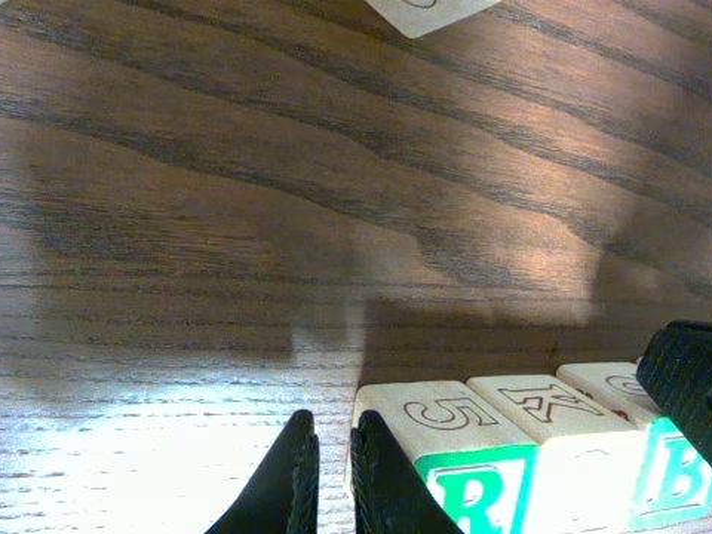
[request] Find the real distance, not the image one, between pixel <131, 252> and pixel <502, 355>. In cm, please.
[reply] 9.6 centimeters
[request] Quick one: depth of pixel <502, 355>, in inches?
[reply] 5.2 inches
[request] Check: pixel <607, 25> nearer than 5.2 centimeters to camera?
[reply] No
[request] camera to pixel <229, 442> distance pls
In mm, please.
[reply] 109 millimeters
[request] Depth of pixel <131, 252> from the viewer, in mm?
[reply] 93 millimeters
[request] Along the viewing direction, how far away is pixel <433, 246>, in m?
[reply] 0.117 meters
